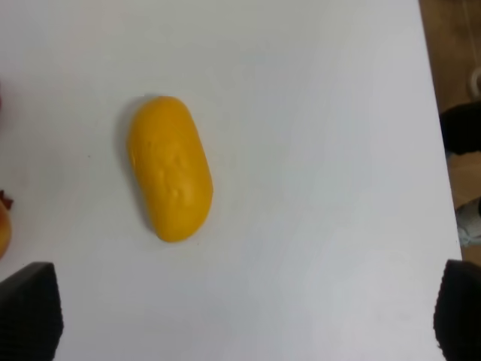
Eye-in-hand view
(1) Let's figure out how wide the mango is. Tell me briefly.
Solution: The physical width of the mango comes out to 0.058 m.
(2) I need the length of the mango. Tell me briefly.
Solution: Based on the photo, the length of the mango is estimated at 0.114 m.
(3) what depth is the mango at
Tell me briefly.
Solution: From where the picture was taken, the mango is about 0.352 m away.
